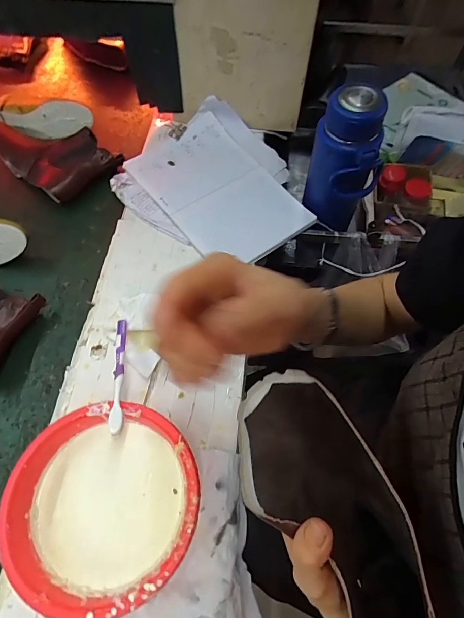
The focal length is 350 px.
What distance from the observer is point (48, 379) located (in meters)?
0.520

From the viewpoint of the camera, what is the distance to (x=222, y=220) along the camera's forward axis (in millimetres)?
621

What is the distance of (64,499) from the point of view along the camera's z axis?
0.388 m

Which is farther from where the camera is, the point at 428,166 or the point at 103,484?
the point at 428,166

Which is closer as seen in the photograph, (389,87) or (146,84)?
(146,84)

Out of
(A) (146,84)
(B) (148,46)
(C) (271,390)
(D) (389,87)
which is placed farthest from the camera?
(D) (389,87)

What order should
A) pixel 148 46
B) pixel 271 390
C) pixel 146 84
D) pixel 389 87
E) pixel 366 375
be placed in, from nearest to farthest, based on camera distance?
pixel 271 390, pixel 366 375, pixel 148 46, pixel 146 84, pixel 389 87

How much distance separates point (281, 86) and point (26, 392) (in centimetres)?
67.1

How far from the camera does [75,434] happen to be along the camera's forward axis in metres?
0.404

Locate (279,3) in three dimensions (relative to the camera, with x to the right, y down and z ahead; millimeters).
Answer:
(73, -464, 539)

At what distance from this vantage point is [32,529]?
37.2cm

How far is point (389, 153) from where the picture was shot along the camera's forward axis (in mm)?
735

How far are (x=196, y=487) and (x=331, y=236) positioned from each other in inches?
17.77

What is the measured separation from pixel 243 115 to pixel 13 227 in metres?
0.474

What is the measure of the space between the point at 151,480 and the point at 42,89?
36.04 inches

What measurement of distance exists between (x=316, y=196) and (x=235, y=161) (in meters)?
0.163

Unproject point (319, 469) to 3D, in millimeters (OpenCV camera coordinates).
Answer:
(74, 135, 299)

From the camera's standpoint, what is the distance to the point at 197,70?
0.636 metres

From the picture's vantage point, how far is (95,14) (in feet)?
1.880

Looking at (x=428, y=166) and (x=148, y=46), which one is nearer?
(x=148, y=46)

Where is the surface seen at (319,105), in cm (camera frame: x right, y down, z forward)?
(21.3, -49.7, 86.8)

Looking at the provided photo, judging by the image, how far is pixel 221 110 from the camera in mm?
691

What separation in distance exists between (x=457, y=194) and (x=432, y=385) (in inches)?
24.47
